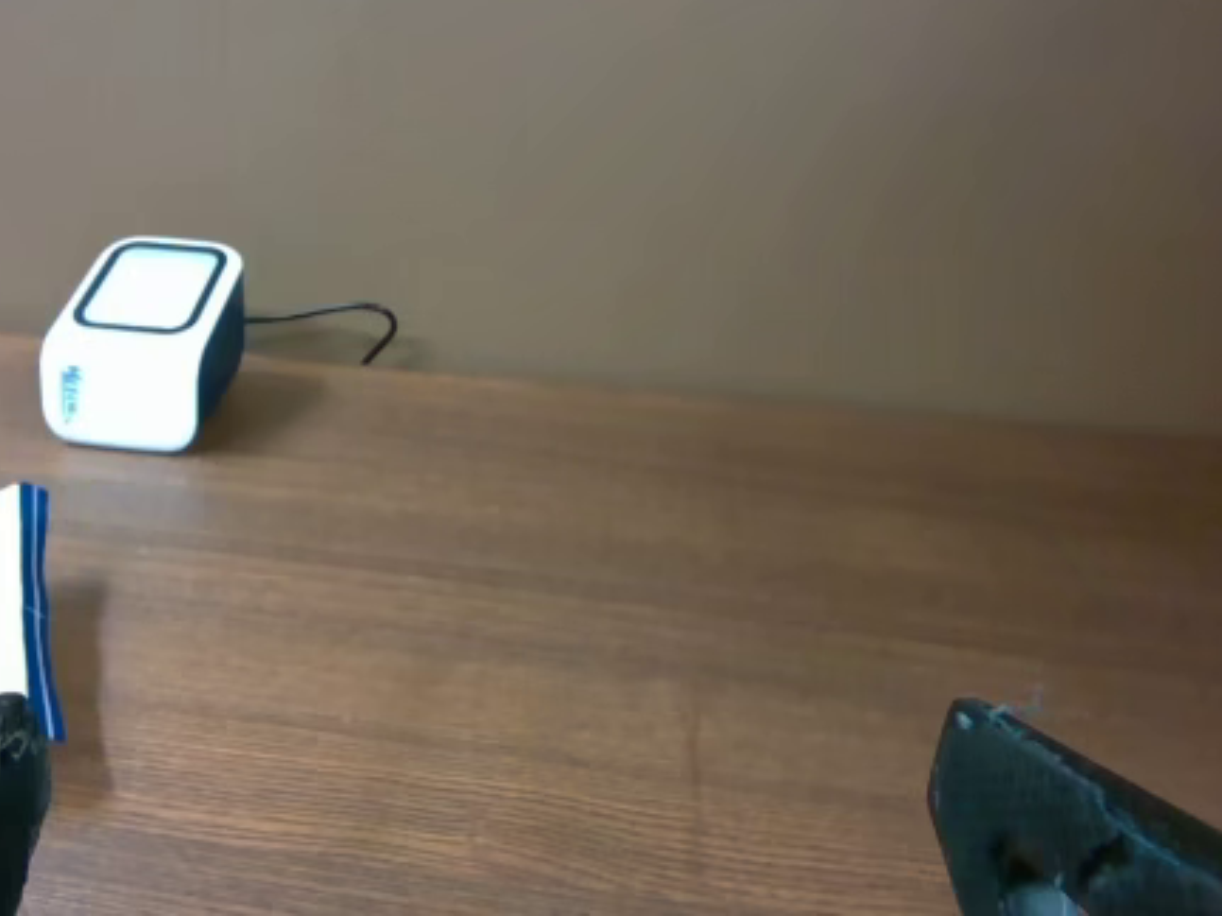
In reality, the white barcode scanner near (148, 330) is 11 cm wide.
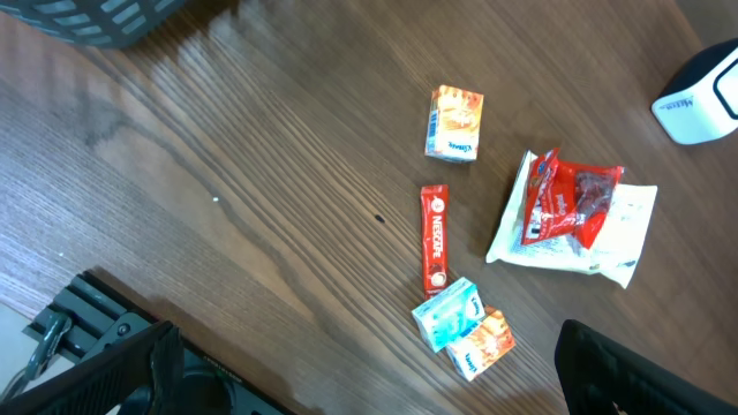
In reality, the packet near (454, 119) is 5 cm wide.
